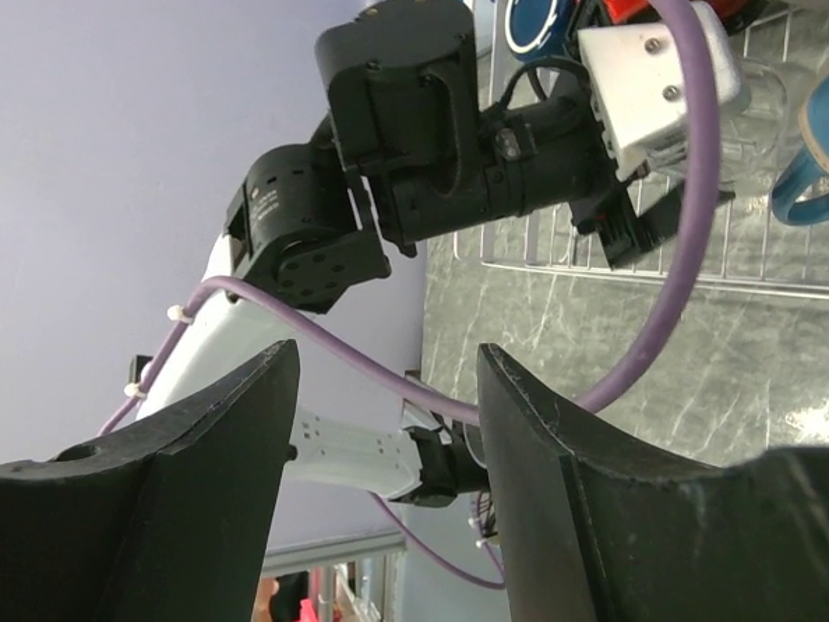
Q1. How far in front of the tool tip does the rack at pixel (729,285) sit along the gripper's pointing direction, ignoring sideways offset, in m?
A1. 0.186 m

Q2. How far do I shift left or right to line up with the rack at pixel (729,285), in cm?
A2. 25.2 cm to the right

